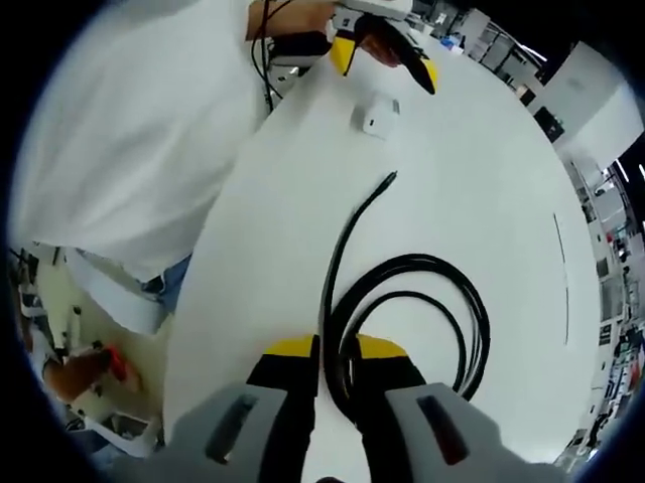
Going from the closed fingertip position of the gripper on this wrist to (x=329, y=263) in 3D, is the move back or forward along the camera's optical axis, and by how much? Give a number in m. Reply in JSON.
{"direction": "forward", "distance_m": 0.026}

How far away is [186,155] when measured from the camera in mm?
145

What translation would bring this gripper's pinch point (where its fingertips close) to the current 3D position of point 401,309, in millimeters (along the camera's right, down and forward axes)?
(40, -6, 24)

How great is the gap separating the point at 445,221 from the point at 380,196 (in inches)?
2.85

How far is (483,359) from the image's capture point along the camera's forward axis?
14.4 cm

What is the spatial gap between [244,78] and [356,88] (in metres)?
0.160

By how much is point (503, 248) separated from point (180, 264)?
41.3 centimetres

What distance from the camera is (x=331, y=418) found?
113 mm

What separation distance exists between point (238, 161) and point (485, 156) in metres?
0.350

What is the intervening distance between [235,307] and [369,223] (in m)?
0.121

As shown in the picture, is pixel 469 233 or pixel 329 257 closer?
pixel 329 257

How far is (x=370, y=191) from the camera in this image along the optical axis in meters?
0.183

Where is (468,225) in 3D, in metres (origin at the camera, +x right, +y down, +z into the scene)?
(0.142, -0.020, 0.195)

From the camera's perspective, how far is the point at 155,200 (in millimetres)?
136

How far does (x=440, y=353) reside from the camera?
14.3 cm

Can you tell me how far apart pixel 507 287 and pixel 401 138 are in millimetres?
215

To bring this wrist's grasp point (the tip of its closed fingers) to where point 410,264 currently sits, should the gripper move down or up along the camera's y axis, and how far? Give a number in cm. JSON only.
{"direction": "up", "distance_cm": 3.9}

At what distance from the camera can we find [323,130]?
20.2cm

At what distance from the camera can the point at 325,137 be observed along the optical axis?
198mm

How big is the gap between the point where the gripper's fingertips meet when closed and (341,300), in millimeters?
25

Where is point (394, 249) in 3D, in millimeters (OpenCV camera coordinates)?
(48, 4, 168)

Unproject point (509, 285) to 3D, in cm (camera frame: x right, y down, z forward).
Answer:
(20.3, 4.8, 18.2)

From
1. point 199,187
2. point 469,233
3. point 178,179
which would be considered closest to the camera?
point 178,179

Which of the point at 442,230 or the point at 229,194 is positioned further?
the point at 442,230

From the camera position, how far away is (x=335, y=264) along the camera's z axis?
0.506 ft

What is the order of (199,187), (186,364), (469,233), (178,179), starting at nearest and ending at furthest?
(186,364)
(178,179)
(199,187)
(469,233)
